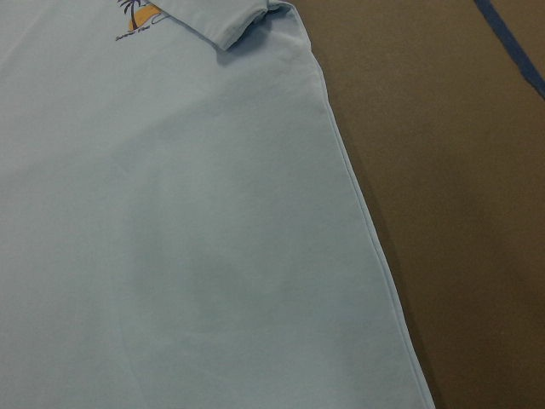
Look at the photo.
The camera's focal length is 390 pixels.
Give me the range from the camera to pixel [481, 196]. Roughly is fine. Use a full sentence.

The camera sees pixel [481, 196] at a depth of 25 centimeters.

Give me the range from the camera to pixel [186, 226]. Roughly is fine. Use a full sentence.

The camera sees pixel [186, 226] at a depth of 30 centimeters.

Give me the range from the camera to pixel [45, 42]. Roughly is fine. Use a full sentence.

The camera sees pixel [45, 42] at a depth of 44 centimeters.

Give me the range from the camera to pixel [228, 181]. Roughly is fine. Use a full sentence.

The camera sees pixel [228, 181] at a depth of 30 centimeters.

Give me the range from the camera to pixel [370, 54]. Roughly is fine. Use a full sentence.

The camera sees pixel [370, 54] at a depth of 31 centimeters.

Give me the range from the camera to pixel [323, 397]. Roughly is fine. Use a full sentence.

The camera sees pixel [323, 397] at a depth of 23 centimeters.

